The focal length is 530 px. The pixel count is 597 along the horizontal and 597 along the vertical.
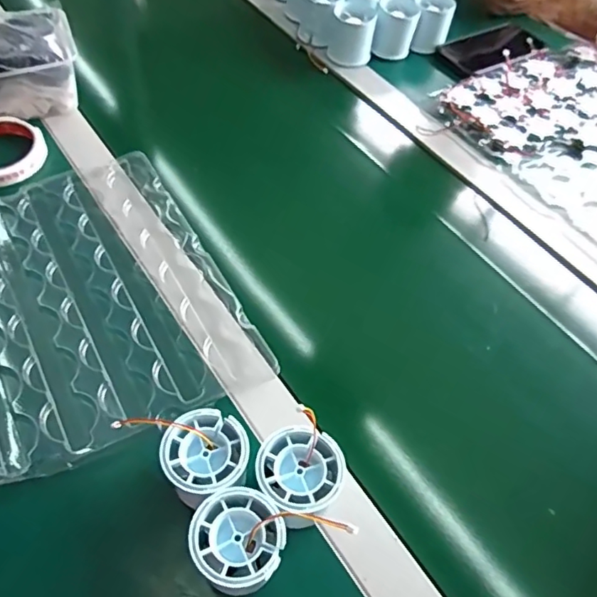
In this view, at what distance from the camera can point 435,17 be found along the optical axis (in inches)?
27.71

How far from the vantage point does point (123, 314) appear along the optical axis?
43.3cm

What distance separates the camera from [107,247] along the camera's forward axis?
477 millimetres

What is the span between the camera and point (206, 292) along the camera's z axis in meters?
0.462

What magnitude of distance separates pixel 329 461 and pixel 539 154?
452 mm

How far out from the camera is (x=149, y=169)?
54.4 cm

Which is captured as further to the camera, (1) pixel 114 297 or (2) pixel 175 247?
(2) pixel 175 247

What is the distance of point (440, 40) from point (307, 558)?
65.1cm

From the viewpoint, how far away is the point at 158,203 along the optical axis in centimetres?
52.6

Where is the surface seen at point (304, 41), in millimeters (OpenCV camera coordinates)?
(3, -327, 723)

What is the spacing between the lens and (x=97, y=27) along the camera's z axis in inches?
54.59

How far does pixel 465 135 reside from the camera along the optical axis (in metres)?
0.624

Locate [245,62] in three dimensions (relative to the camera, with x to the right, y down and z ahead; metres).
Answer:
(-0.150, -0.612, 1.461)

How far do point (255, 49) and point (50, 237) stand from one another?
1.116m

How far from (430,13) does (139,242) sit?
47.5cm

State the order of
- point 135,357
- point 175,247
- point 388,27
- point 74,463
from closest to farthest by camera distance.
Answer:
1. point 74,463
2. point 135,357
3. point 175,247
4. point 388,27

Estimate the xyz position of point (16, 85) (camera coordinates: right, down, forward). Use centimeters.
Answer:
(-29.4, -21.6, 55.1)

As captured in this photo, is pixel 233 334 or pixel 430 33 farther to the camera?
pixel 430 33

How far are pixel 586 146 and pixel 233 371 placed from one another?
1.568 ft

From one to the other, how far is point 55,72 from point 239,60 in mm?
998

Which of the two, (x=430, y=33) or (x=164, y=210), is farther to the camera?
(x=430, y=33)

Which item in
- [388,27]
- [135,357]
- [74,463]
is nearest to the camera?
[74,463]

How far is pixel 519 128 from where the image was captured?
0.635 m
